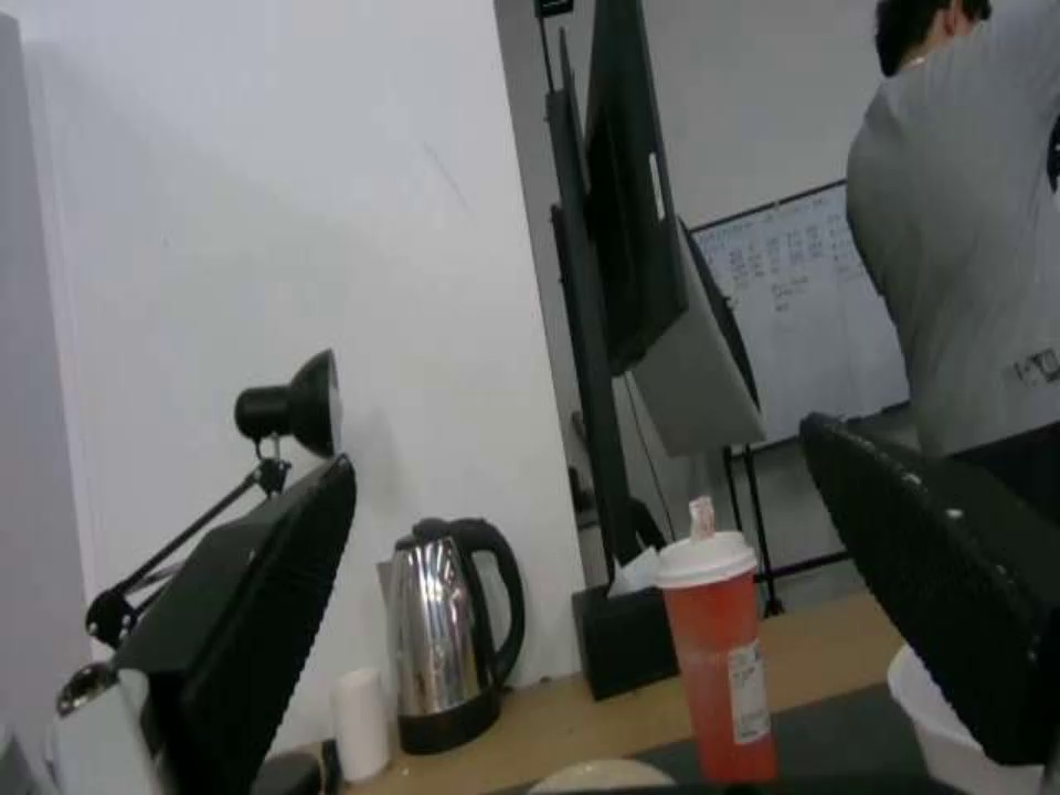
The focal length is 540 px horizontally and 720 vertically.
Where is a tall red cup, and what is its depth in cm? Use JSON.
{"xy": [708, 570], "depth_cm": 43.4}
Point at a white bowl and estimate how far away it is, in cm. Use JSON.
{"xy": [958, 763], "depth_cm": 34.9}
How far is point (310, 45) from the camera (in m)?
0.965
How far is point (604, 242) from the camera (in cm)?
113.4
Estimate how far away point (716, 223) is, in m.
3.006
